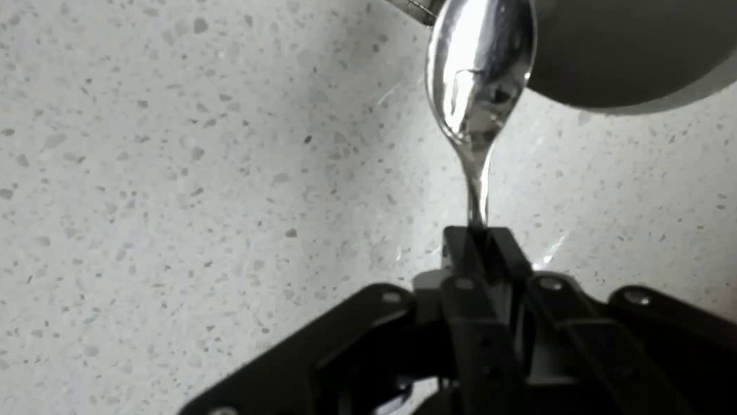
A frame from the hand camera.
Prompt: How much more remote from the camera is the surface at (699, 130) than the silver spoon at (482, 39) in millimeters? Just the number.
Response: 63

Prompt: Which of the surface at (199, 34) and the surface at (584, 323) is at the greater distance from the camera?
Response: surface at (199, 34)

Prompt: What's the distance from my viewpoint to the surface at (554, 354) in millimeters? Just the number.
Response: 105

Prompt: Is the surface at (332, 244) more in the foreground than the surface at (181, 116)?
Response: No.

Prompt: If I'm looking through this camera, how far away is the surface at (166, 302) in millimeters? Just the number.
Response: 188

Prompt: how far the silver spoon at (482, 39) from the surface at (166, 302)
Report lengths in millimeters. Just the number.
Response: 140

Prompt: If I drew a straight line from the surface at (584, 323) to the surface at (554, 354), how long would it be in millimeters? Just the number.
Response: 9

